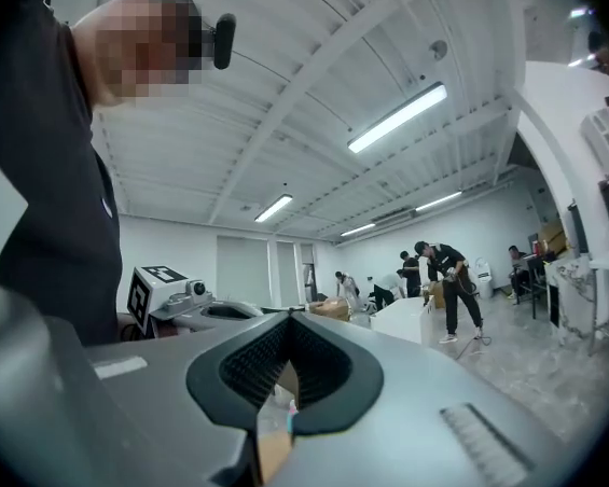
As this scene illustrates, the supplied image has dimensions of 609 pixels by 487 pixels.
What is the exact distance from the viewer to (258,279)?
170.71 inches

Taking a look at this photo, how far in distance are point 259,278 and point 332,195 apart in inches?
114.54

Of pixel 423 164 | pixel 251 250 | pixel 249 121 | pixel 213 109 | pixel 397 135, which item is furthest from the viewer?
pixel 251 250

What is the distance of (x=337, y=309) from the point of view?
407.5cm

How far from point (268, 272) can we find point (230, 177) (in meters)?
3.047

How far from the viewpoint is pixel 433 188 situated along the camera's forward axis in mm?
3091

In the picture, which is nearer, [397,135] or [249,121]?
[249,121]

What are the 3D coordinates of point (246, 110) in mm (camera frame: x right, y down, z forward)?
(-579, -1358, 1304)

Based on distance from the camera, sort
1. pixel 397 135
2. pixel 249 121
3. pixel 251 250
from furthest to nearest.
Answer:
1. pixel 251 250
2. pixel 397 135
3. pixel 249 121

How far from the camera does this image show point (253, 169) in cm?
223.9

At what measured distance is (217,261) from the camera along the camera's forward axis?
3.691 meters

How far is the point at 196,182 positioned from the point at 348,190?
2674 millimetres

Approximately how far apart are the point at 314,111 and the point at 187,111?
1341 millimetres

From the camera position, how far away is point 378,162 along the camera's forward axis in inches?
94.05

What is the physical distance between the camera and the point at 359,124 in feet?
5.408

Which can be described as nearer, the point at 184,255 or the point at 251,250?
the point at 184,255

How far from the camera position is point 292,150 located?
197.7 cm

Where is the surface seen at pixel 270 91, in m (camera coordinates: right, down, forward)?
(-0.303, -1.430, 1.151)

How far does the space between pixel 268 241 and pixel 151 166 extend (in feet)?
11.574

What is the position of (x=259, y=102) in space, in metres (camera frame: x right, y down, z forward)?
(-0.430, -1.389, 1.253)

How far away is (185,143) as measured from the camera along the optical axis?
149.8 cm

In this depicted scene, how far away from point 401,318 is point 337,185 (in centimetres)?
245.0
